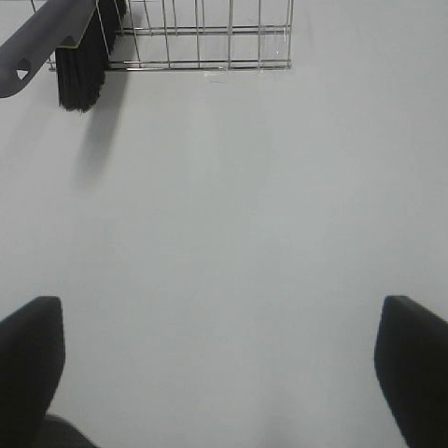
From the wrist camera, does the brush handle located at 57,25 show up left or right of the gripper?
It's left for the brush handle located at 57,25.

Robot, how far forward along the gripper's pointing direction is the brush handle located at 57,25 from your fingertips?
Approx. 0.368 m.

